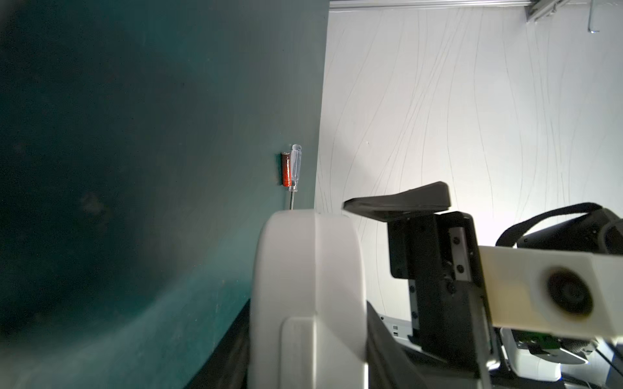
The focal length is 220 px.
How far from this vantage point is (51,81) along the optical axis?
0.223 feet

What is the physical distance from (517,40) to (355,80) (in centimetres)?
42.6

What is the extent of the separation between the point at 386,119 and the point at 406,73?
13.0cm

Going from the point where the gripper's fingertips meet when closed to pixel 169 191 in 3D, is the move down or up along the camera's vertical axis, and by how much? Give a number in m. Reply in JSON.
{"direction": "up", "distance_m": 0.049}

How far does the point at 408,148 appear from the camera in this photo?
65.4 cm

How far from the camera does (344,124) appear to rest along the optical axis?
674mm

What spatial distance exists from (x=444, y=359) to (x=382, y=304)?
1.964 ft

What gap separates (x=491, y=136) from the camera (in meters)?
0.602

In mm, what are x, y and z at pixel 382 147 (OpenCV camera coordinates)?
(224, -121, 668)

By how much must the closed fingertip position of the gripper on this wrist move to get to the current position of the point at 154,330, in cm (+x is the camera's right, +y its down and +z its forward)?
(-8.5, 2.2, 2.4)

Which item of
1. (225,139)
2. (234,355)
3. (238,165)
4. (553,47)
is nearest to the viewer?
(234,355)

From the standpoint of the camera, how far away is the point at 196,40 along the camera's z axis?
0.418ft

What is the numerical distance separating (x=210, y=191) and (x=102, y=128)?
76 millimetres

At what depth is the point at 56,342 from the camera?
0.076m

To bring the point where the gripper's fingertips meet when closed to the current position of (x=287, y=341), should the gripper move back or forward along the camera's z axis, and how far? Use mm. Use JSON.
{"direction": "back", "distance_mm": 28}

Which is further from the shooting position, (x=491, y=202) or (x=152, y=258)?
(x=491, y=202)

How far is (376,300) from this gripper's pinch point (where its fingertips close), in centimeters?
70.2

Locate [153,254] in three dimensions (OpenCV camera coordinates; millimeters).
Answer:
(-81, 32, 113)

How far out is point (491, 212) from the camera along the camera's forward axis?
62.2 cm

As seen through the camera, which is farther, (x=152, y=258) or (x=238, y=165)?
(x=238, y=165)

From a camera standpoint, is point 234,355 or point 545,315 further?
point 545,315

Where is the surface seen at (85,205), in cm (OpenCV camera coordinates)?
(-8.3, 0.6, 8.0)

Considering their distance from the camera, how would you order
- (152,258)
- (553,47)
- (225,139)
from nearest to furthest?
(152,258), (225,139), (553,47)

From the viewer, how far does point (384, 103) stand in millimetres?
650

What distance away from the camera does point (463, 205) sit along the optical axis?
63.5 centimetres

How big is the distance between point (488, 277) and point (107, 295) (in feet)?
0.756

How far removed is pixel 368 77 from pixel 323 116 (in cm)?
16.8
